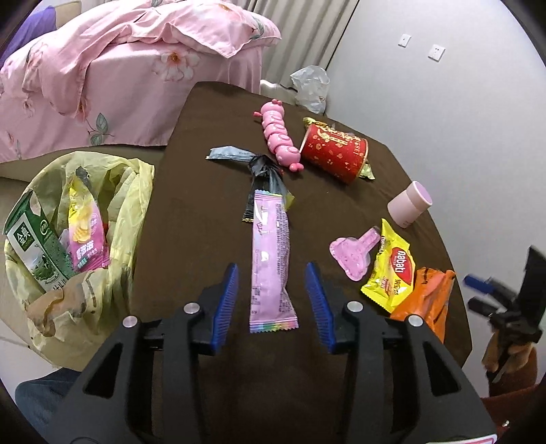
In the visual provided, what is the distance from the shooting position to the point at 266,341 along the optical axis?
5.40 inches

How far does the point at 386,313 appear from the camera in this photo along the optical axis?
0.598 feet

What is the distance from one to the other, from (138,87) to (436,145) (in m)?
0.997

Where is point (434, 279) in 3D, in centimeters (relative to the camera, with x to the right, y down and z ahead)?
(19.0, 7.1, 18.0)

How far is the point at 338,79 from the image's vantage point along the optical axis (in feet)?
4.852

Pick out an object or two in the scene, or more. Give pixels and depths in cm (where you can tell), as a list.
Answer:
- long pink wrapper [271,259]: 15.5 cm
- green carton [34,252]
- brown counter [191,222]: 17.2 cm

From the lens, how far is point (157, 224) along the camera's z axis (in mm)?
158

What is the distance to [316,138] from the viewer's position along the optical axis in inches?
10.04

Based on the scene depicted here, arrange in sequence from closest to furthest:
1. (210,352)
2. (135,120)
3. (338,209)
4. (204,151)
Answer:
(210,352) < (204,151) < (338,209) < (135,120)

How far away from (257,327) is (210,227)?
0.299ft

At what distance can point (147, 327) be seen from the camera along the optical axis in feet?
0.217

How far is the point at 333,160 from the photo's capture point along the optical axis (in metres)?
0.260

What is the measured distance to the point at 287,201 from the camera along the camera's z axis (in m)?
0.192

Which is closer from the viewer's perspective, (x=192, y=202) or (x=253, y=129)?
(x=192, y=202)

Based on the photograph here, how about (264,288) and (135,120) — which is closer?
(264,288)

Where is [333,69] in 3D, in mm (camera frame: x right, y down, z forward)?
(603, -1422, 1570)

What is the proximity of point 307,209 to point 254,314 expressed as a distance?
0.132 metres

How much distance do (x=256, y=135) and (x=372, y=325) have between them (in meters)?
0.274
